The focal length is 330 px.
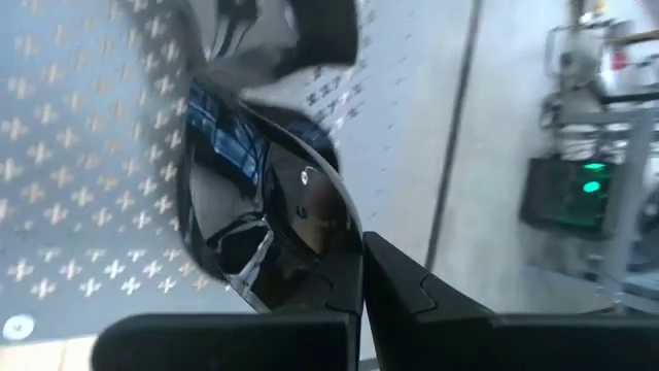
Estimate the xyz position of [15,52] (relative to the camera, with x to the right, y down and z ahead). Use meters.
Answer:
(-0.117, -0.051, 0.125)

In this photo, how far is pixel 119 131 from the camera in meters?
0.146

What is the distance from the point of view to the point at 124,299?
0.503ft

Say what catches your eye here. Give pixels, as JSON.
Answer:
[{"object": "glossy black mini plate", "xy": [257, 206]}]

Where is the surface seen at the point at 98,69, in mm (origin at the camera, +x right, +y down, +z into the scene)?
(-97, -50, 139)

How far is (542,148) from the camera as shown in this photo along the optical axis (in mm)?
2356

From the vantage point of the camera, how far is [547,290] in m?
2.550

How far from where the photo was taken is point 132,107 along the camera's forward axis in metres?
0.148

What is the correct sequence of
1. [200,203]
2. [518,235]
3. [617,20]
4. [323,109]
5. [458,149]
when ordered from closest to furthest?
[200,203] < [323,109] < [458,149] < [518,235] < [617,20]

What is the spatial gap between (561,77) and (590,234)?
113.7 cm

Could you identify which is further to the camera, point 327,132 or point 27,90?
point 327,132

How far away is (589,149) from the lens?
2559mm

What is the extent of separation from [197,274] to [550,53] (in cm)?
284.3

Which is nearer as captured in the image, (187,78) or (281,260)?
(281,260)

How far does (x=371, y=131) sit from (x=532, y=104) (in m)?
2.479

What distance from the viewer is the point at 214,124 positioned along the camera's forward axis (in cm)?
14.3

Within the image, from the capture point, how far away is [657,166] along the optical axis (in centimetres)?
223.4
